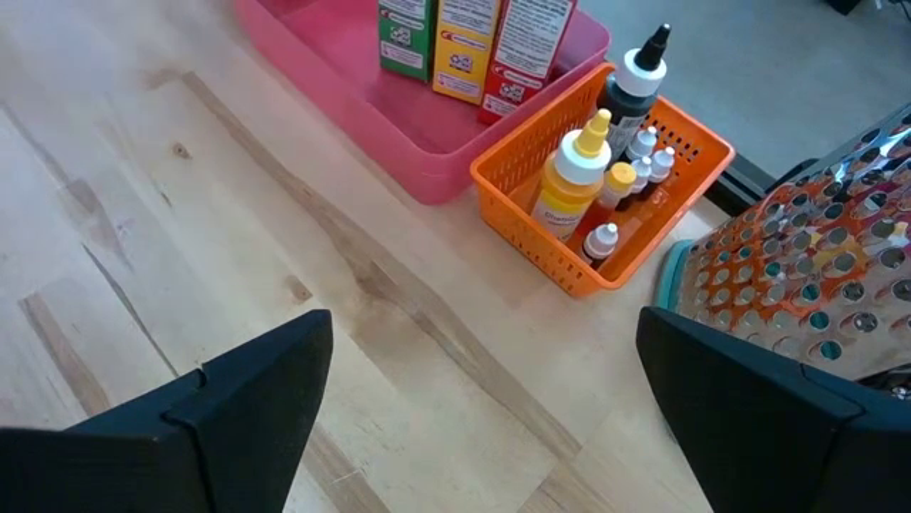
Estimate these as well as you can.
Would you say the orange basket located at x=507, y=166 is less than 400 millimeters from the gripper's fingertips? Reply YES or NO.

YES

